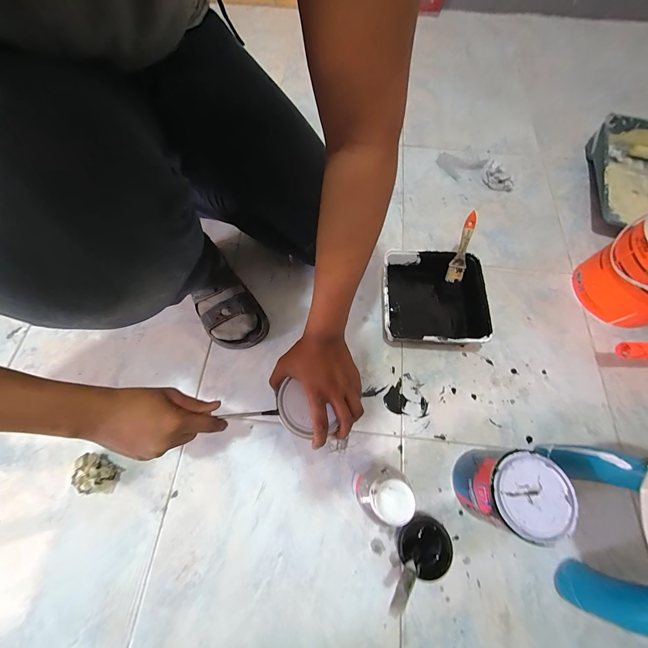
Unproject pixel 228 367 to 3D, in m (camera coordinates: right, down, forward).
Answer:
(-0.190, 0.087, 0.576)

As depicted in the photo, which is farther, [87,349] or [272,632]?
[87,349]

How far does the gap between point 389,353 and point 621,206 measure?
65.5 centimetres

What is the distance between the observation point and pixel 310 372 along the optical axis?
1.344 feet

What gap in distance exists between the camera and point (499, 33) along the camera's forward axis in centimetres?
100.3

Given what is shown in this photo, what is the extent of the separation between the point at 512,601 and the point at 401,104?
0.680 metres

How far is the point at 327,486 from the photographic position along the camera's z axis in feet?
1.624

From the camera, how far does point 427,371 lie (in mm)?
568

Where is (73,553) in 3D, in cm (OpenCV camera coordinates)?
(-39.7, 36.3, 45.7)

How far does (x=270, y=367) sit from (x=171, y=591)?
369 mm

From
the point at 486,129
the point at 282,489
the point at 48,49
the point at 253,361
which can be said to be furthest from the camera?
the point at 486,129

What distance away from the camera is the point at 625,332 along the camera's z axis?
582mm

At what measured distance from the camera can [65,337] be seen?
0.604 meters

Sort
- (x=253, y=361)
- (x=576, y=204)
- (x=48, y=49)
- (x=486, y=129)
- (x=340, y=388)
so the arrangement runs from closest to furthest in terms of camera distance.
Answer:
1. (x=48, y=49)
2. (x=340, y=388)
3. (x=253, y=361)
4. (x=576, y=204)
5. (x=486, y=129)

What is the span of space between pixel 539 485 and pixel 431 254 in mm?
429

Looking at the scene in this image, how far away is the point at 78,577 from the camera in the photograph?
44.2 centimetres

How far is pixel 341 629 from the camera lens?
421 millimetres

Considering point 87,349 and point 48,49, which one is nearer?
point 48,49

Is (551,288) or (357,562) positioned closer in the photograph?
(357,562)

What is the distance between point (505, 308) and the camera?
0.626 m

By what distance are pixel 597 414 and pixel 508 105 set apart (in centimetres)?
90.2

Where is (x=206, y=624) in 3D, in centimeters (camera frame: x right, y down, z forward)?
(-17.3, 44.0, 42.3)

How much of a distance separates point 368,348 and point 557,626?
0.494m
